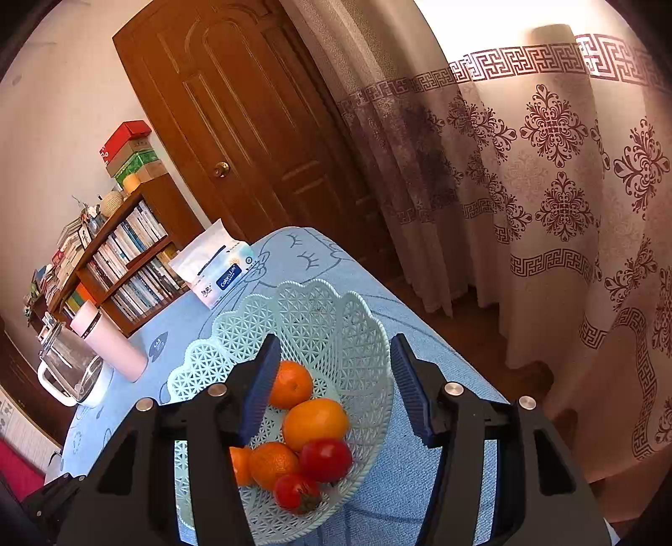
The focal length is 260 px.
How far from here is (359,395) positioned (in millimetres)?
163

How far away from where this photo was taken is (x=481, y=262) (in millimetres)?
782

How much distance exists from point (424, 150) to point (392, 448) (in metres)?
0.74

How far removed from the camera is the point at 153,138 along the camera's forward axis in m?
0.90

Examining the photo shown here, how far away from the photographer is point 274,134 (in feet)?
3.25

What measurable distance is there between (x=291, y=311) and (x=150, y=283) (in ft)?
4.24

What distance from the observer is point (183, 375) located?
21.0 cm

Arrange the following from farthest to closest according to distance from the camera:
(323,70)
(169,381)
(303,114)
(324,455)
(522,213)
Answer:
(303,114)
(323,70)
(522,213)
(169,381)
(324,455)

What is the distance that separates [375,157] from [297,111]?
19.55 inches

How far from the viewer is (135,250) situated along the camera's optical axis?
40.04 inches

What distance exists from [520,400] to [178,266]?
0.47 m

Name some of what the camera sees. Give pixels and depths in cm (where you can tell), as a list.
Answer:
- basket (336,318): 20.3 cm
- bookshelf (117,261): 102.9 cm
- curtain (546,167)

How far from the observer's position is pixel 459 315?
3.081ft

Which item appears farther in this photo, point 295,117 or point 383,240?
point 383,240

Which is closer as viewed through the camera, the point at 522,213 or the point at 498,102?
the point at 498,102

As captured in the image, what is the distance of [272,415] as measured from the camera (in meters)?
0.19

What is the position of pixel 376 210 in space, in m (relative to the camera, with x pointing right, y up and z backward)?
(0.205, 0.311, -1.211)

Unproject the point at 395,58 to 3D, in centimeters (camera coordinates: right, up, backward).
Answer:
(16.8, 58.5, -49.8)
